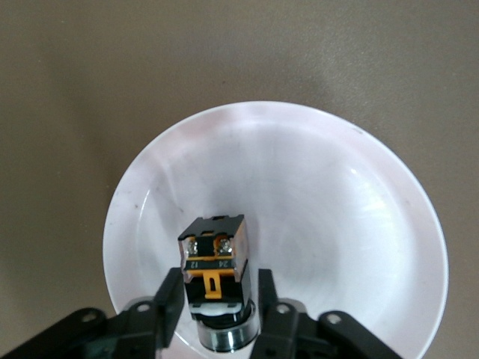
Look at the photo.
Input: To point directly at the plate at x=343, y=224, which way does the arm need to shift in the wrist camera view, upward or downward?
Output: In the camera picture, the jaws need to travel toward the plate at x=343, y=224 by going up.
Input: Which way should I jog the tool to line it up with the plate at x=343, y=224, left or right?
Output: To center on the plate at x=343, y=224, the arm must translate right.
